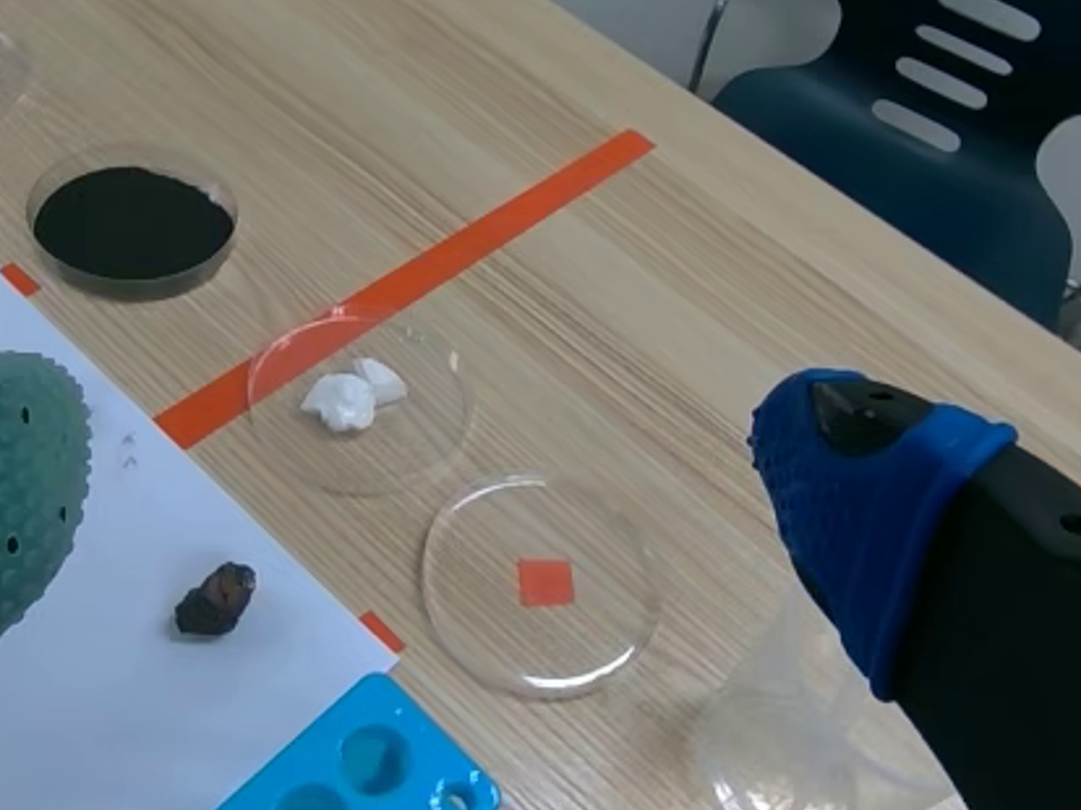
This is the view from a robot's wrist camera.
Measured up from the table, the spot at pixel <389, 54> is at 0.000 m.
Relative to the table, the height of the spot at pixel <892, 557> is 0.267 m.
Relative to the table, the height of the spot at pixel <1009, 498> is 0.282 m.
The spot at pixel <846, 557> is 0.260 m above the table.
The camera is 0.345 m above the table.
